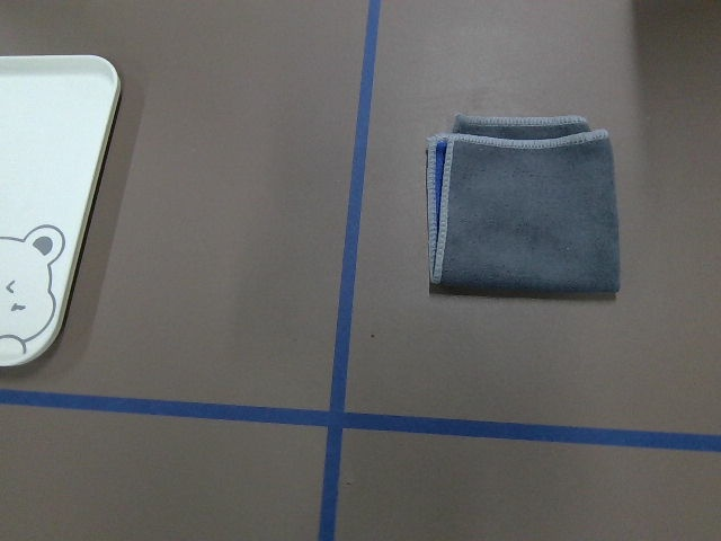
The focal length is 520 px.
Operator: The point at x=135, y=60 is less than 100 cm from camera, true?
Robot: yes
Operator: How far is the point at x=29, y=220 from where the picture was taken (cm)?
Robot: The point at x=29, y=220 sits about 41.1 cm away.
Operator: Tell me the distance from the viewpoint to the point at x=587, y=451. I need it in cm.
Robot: That's 32.4 cm.
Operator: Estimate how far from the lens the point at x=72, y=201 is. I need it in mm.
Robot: The depth is 414 mm.
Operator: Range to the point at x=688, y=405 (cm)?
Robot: The point at x=688, y=405 sits about 32.7 cm away.
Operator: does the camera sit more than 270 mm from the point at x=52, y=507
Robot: yes
